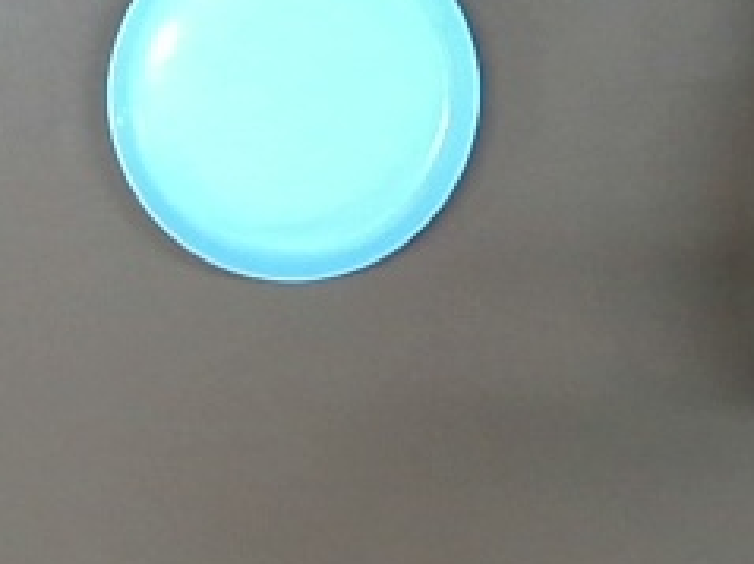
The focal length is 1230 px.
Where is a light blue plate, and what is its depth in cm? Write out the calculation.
Pixel: (294, 74)
Endpoints: (108, 92), (477, 92)
Apparent size = 477 − 108 = 369 px
Actual size ≈ 18.6 cm
Distance = focal length × actual size / apparent size = 1230 × 18.6 / 369 = 62.0 cm
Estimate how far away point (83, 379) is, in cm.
65.7
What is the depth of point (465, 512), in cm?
66.3
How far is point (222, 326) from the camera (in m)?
0.651
